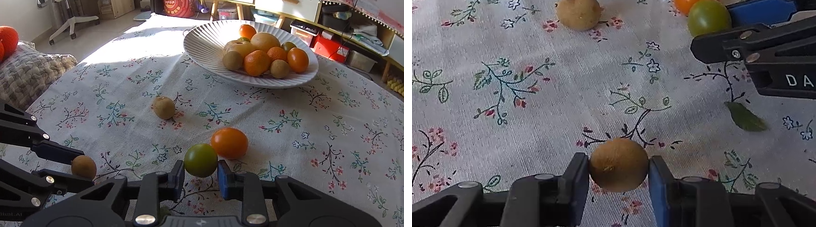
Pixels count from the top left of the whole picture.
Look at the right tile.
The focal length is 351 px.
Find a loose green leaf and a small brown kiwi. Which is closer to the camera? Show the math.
Loose green leaf: pixel (746, 116), depth: about 20.1 cm
Small brown kiwi: pixel (618, 165), depth: about 14.0 cm
Compare the depths: 14.0 < 20.1
Closer to the camera: small brown kiwi
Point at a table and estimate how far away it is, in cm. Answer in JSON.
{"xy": [449, 52], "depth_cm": 20.8}
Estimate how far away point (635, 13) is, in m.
0.242
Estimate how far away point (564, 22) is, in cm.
21.8
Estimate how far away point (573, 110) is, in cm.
19.6
